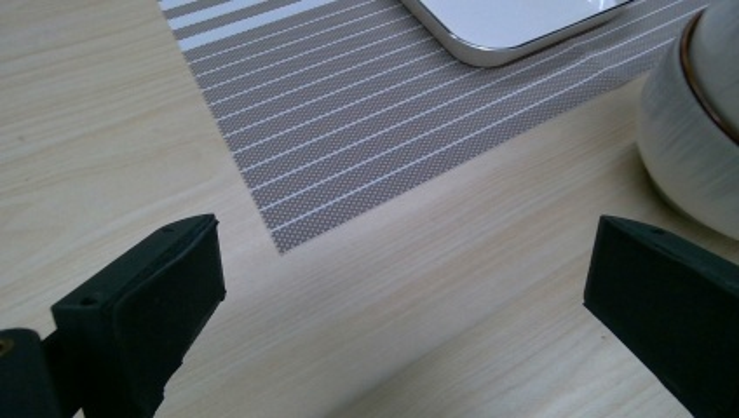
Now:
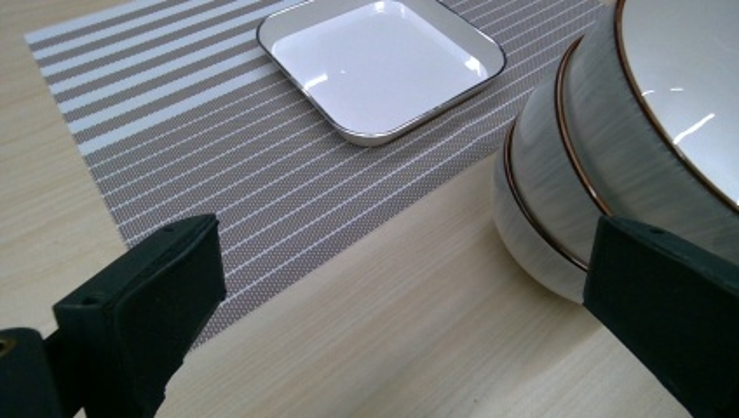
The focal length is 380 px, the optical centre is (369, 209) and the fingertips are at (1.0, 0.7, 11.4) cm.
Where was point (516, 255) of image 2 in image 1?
[667, 183]
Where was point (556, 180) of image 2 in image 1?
out of view
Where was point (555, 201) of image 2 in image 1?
out of view
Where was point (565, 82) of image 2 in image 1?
out of view
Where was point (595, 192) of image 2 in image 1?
out of view
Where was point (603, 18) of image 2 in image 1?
out of view
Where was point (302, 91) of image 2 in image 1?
[410, 7]
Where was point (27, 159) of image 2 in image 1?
[129, 50]
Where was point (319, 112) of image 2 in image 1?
[427, 28]
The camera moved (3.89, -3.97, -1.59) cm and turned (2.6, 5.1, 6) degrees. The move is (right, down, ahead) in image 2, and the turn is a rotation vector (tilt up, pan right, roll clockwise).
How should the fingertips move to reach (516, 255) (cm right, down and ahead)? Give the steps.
Same point in image 1: (667, 183)
Lens distortion: small
With the camera's turn undone = (667, 183) rotated by (-2.6, -5.1, -6) degrees = (612, 174)
Parallax in x = 612 - 516 = 96 px
Pixels from centre = 612 - 369 = 243 px
Depth = (focal length * move right - pixels from centre * move ahead) / parallax = (380 * 3.89 - 243 * (-1.59)) / 96 = (1478.2 - (-386.37)) / 96 = 1864.57 / 96 = 19.4 cm
Right of the camera = (x - centre x) * depth / focal length = (516 - 369) * 19.4 / 380 = 7.5 cm
Down from the camera = (y - centre y) * depth / focal length = (255 - 209) * 19.4 / 380 = 2.3 cm
Offset = (right, down, depth) - fingertips = (7.5, 2.3, 19.4) - (1.0, 0.7, 11.4) = (6.5, 1.6, 8.0) cm
Would the fingertips close on that exact spot? no
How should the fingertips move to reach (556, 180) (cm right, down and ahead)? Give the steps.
Same point in image 1: out of view, so can't triangulate
Depth by eye ~ 14.4 cm
Right of the camera = (x - centre x) * depth / focal length = (556 - 369) * 14.4 / 380 = 7.1 cm
Down from the camera = (y - centre y) * depth / focal length = (180 - 209) * 14.4 / 380 = -1.1 cm
Offset = (right, down, depth) - fingertips = (7.1, -1.1, 14.4) - (1.0, 0.7, 11.4) = (6.1, -1.8, 3.0) cm
Would the fingertips close on that exact spot? no
